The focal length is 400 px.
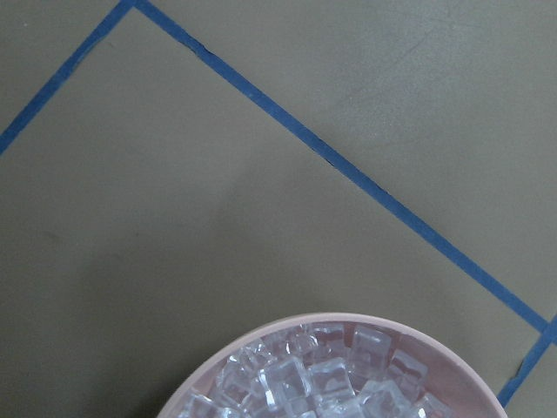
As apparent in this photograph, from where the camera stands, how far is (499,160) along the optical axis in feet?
1.02

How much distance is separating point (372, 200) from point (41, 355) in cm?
26.5

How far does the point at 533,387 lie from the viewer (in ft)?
1.00

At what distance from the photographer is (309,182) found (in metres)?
0.30

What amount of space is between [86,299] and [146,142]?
0.12 meters

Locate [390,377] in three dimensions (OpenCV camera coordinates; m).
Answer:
(0.068, 0.104, 0.246)

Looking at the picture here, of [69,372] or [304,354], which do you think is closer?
[304,354]

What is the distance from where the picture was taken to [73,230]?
11.42 inches

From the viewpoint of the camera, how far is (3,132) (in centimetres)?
29.0

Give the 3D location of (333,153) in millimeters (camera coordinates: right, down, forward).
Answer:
(41, -41, 304)

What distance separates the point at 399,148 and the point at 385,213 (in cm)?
5.1

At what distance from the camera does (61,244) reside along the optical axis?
0.949 ft

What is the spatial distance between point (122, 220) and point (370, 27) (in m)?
0.24

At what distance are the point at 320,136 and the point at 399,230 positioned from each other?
93mm

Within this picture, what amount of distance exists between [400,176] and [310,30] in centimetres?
13.0

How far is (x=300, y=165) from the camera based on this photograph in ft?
0.99

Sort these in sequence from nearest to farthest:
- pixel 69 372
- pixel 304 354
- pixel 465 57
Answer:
1. pixel 304 354
2. pixel 69 372
3. pixel 465 57

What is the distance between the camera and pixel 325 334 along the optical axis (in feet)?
0.82

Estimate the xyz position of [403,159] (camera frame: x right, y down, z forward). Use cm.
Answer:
(9.4, -3.6, 30.7)

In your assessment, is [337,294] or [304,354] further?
[337,294]

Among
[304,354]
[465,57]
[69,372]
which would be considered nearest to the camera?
[304,354]

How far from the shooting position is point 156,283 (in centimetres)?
29.2
